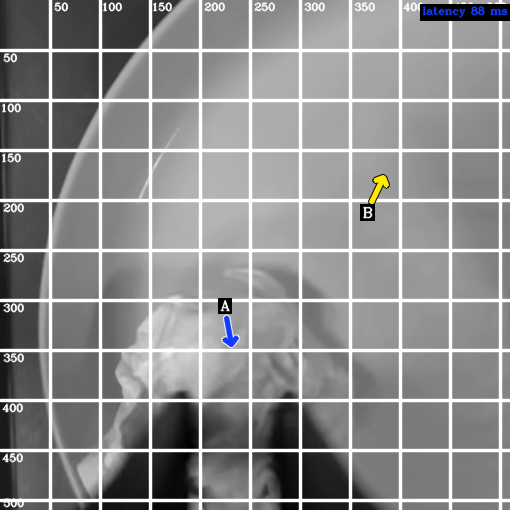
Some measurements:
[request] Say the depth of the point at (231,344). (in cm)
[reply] 9.1
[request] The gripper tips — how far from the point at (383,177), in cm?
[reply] 6.4
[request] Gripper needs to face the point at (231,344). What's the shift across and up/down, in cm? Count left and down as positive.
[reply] (0.1, -1.6)
